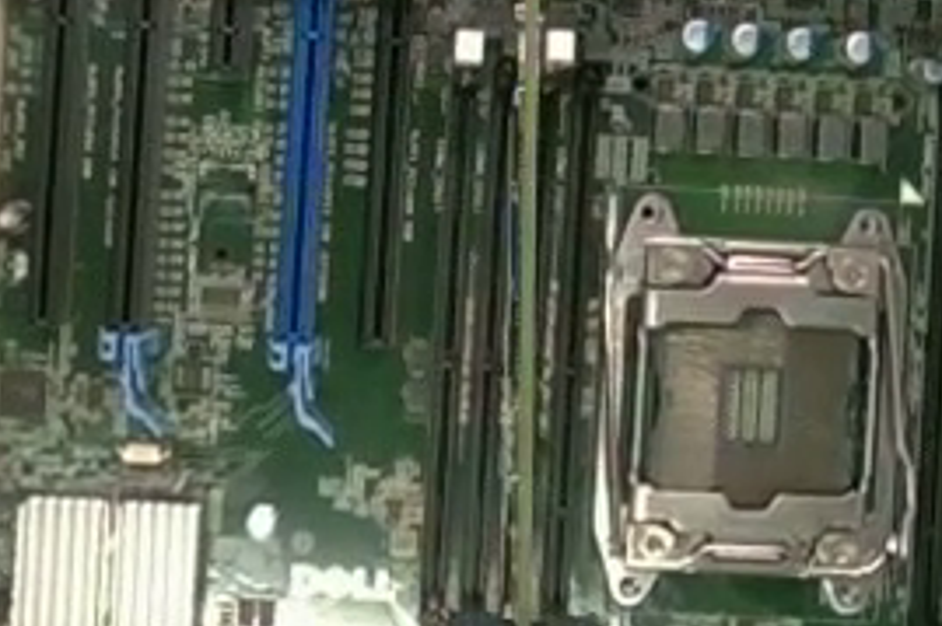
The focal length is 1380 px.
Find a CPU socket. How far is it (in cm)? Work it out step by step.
Location: (754, 354)
Edge pixels: (751, 570), (757, 241)
Span in the image = sqrt((757 - 751)^2 + (570 - 241)^2) = 329 px
Actual span: about 8.2 cm
Depth = focal length * actual span / span in the image = 1380 * 8.2 / 329 = 34.4 cm
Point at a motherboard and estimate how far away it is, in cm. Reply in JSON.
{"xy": [632, 243], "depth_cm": 34.7}
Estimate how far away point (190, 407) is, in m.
0.343
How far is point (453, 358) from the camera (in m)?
0.344
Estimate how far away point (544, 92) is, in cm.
34.4
